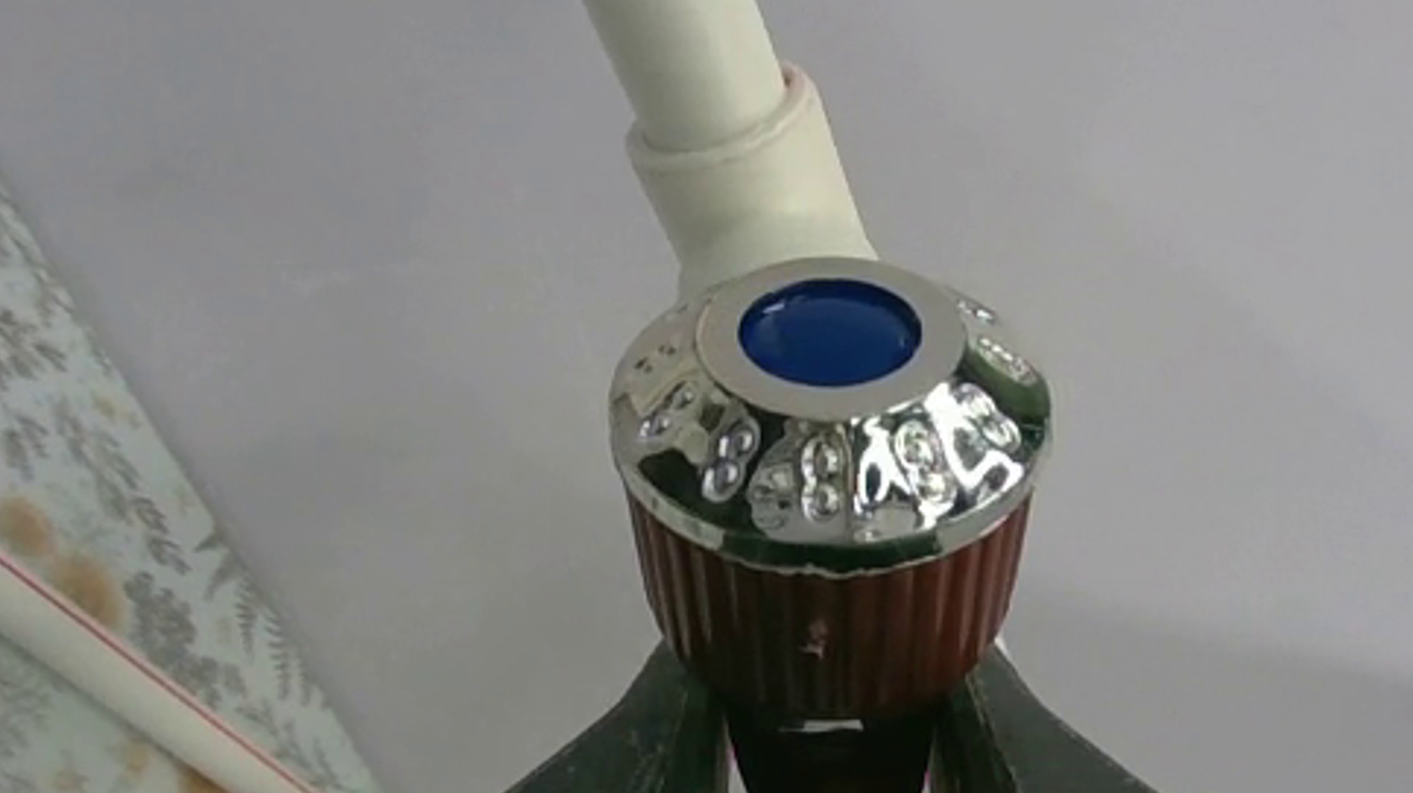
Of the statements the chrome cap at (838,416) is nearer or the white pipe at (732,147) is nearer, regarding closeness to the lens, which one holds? the chrome cap is nearer
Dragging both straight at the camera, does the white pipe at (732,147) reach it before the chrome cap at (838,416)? no
